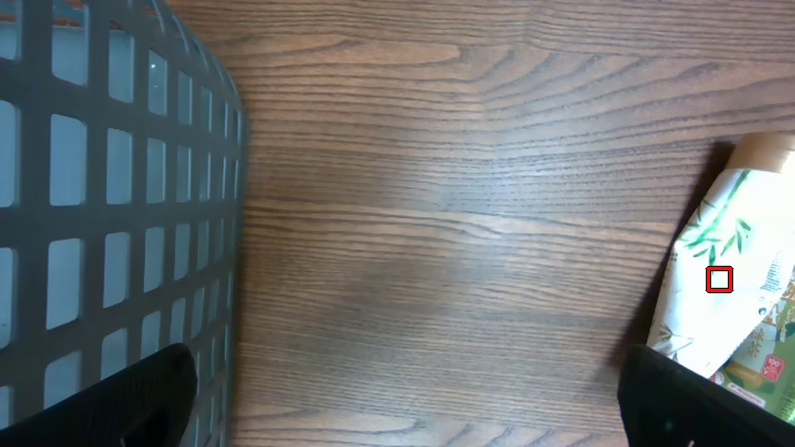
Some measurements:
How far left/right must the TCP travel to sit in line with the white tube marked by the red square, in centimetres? right: 21.2
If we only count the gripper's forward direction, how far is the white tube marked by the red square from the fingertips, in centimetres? 15.1
